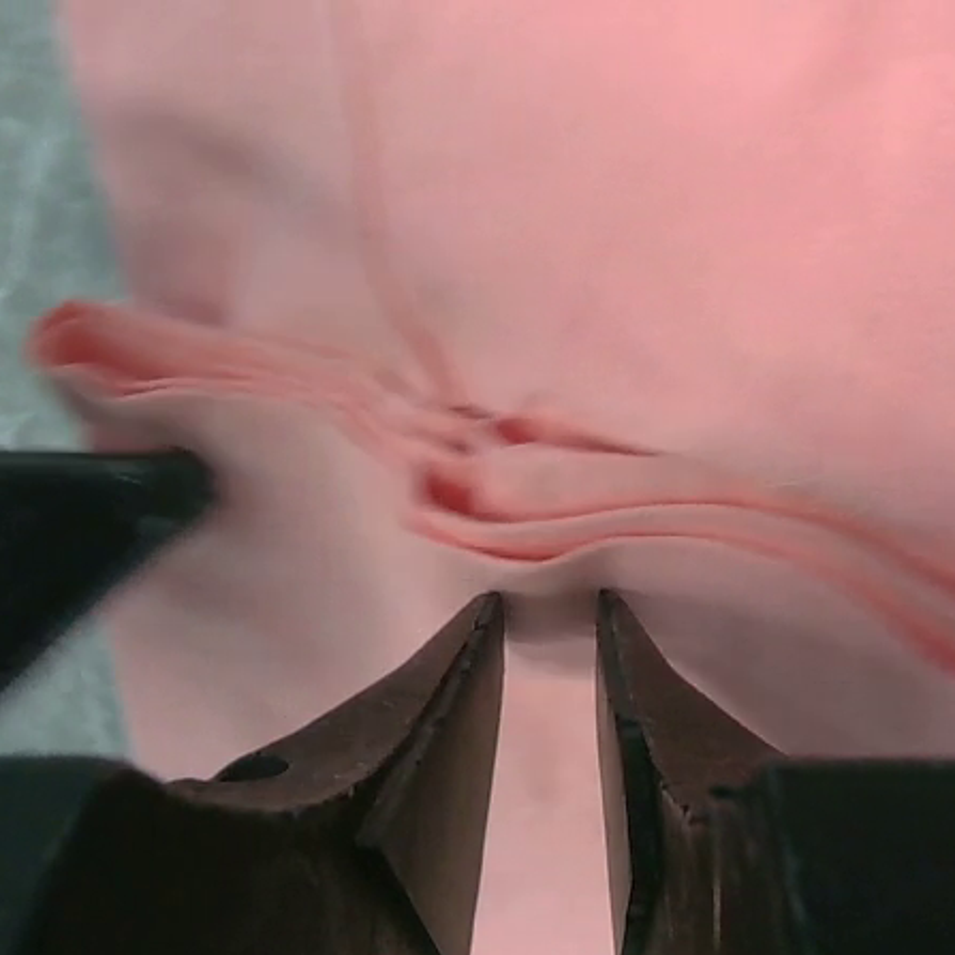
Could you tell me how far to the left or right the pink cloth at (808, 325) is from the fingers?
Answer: Right: 0.038 meters
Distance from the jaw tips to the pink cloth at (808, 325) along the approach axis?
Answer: 0.014 meters
